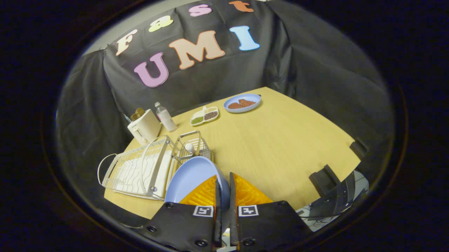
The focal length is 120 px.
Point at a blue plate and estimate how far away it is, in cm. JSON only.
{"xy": [251, 97], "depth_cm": 59.9}
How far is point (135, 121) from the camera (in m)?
0.48
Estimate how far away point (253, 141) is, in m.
0.37
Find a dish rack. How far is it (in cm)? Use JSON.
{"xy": [148, 168], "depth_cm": 37.1}
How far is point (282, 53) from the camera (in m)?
0.62
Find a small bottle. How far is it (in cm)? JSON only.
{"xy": [162, 114], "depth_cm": 52.2}
